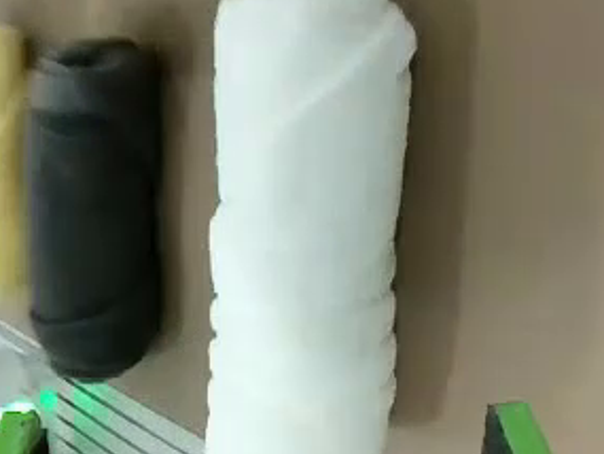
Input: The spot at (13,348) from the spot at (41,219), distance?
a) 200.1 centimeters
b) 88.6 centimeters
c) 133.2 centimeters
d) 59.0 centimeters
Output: d) 59.0 centimeters
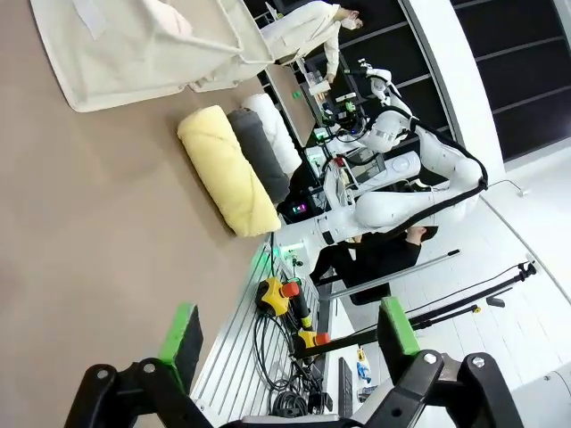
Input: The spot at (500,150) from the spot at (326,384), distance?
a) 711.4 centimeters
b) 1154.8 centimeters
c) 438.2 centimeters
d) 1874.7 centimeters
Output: c) 438.2 centimeters
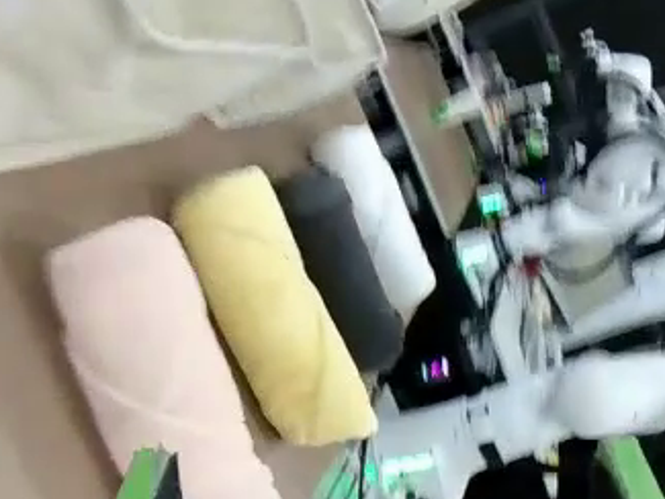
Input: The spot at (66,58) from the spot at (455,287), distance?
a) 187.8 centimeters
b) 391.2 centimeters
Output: a) 187.8 centimeters
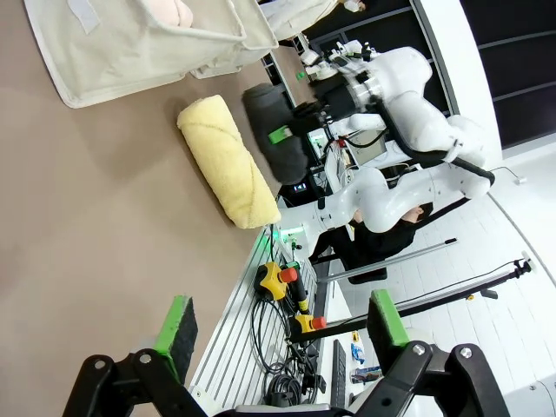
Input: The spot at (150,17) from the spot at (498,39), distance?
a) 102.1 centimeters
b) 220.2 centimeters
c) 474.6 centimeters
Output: c) 474.6 centimeters
